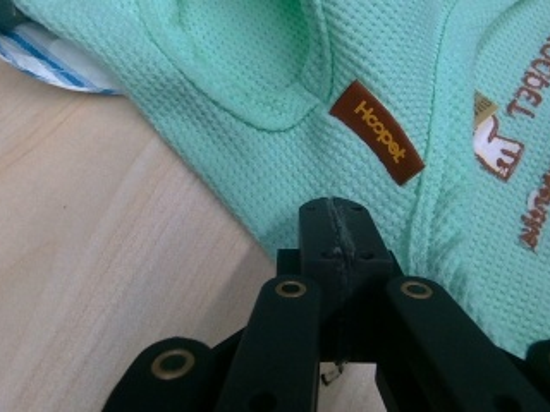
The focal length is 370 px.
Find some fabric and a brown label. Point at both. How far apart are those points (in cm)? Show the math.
Fabric: pixel (277, 78), depth ≈ 10.9 cm
Brown label: pixel (377, 131), depth ≈ 9.8 cm
Offset in the image plane ≈ 3.2 cm
Depth offset = 10.9 − 9.8 = 1.1 cm
Straight-line distance = √(offset in the image plane² + depth offset²) = √(3.2² + 1.1²) = 3.4 cm
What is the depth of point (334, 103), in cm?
10.1
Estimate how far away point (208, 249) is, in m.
0.11
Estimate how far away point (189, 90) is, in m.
0.11
